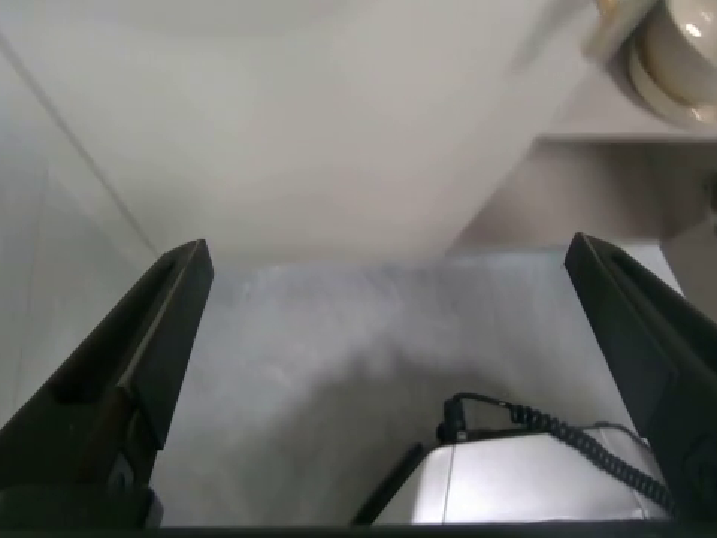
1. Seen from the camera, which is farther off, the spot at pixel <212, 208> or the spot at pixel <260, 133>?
spot at pixel <212, 208>
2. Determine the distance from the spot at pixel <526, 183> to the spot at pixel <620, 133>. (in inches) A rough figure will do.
12
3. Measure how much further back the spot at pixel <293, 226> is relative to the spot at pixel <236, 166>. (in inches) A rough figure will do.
5
